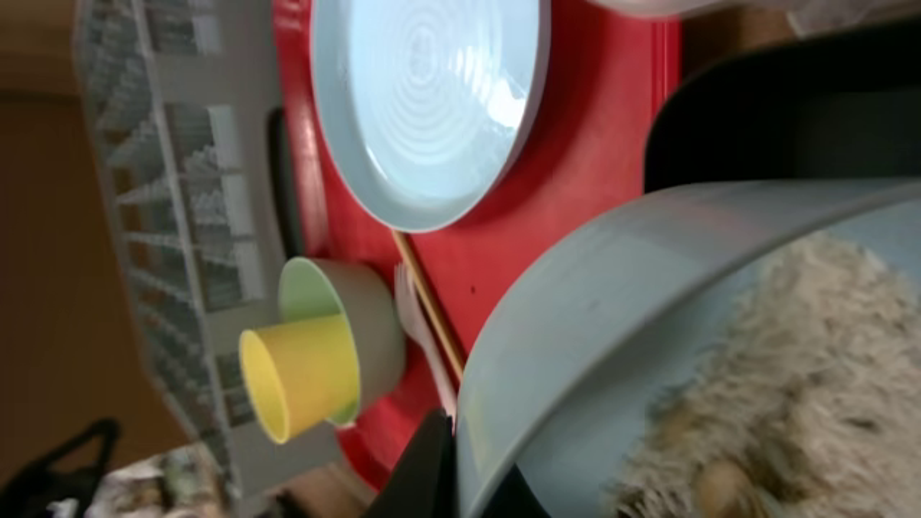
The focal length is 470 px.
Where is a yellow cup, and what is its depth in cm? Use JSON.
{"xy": [298, 359], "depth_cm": 28.2}
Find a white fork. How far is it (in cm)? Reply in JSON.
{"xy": [413, 323], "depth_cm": 29.7}
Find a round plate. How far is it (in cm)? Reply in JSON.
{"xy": [429, 65], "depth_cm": 24.4}
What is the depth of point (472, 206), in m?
0.218
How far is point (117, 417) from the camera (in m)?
0.835
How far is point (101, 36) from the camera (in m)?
0.544
